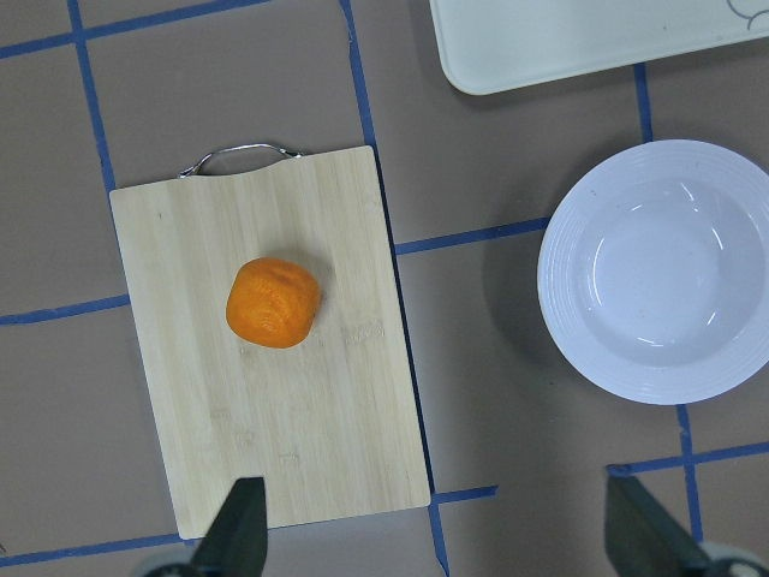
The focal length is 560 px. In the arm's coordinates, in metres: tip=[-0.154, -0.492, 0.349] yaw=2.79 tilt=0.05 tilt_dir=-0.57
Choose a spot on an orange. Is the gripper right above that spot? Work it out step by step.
Orange: pixel (273, 301)
Spot straight below the gripper: (419, 316)
Offset right in the image ~ -0.117 m
Offset up in the image ~ 0.022 m
Image right, in the arm's axes = (cos(yaw), sin(yaw)) = (cos(2.79), sin(2.79)) = (-0.939, 0.344)
Image up, in the arm's axes = (-sin(yaw), cos(yaw)) = (-0.344, -0.939)
Move = offset right * image right + offset up * image up = -0.117 * (-0.939, 0.344) + 0.022 * (-0.344, -0.939) = (0.102, -0.061) m
New position = tip + move = (-0.154, -0.492) + (0.102, -0.061) = (-0.052, -0.553) m
Distance to move = sqrt(0.102**2 + (-0.061)**2) = 0.119 m
Lined up (within 0.02 m)? 0.119 >= 0.02, so no
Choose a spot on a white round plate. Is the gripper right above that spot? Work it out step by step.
White round plate: pixel (653, 281)
Spot straight below the gripper: (419, 316)
Offset right in the image ~ 0.208 m
Offset up in the image ~ 0.032 m
Image right, in the arm's axes = (cos(yaw), sin(yaw)) = (cos(2.79), sin(2.79)) = (-0.939, 0.344)
Image up, in the arm's axes = (-sin(yaw), cos(yaw)) = (-0.344, -0.939)
Move = offset right * image right + offset up * image up = 0.208 * (-0.939, 0.344) + 0.032 * (-0.344, -0.939) = (-0.206, 0.042) m
New position = tip + move = (-0.154, -0.492) + (-0.206, 0.042) = (-0.360, -0.450) m
Distance to move = sqrt((-0.206)**2 + 0.042**2) = 0.210 m
Lined up (within 0.02 m)? 0.210 >= 0.02, so no
